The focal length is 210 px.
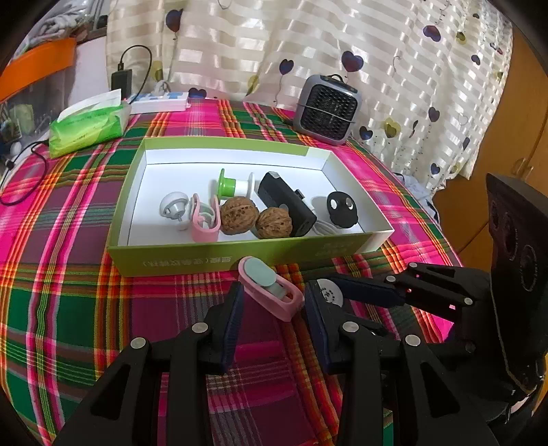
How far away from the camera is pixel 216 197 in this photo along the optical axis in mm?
176

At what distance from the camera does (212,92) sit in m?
0.43

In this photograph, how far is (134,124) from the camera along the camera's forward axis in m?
0.27

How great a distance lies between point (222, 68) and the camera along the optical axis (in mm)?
374

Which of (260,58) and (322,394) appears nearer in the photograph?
(322,394)

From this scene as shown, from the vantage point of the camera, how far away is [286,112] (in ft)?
1.63

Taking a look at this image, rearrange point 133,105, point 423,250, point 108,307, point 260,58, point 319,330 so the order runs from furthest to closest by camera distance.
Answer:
1. point 260,58
2. point 133,105
3. point 423,250
4. point 108,307
5. point 319,330

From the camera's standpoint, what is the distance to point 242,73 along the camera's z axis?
40.0 cm

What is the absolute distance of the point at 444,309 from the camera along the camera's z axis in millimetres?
105

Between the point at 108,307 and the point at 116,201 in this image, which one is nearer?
the point at 108,307

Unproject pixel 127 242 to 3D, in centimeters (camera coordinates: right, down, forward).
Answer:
(-11.6, 0.7, 13.8)

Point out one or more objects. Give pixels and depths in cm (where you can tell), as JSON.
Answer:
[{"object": "counter", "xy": [69, 308]}, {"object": "pink clip", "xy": [271, 291], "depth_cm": 13.1}, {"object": "black charger", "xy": [286, 202], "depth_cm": 19.2}, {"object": "green box", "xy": [240, 254], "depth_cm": 13.9}, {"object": "green-and-white spool", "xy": [235, 185], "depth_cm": 18.2}, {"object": "black disc", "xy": [341, 209], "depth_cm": 21.4}]

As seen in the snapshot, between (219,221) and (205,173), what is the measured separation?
0.306ft

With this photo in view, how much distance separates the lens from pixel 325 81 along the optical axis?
0.31 metres

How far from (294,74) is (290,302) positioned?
537 millimetres

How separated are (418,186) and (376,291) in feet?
2.16

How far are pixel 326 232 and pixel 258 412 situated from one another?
0.552ft

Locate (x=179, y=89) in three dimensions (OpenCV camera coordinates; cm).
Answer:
(-22.8, -34.7, 38.7)
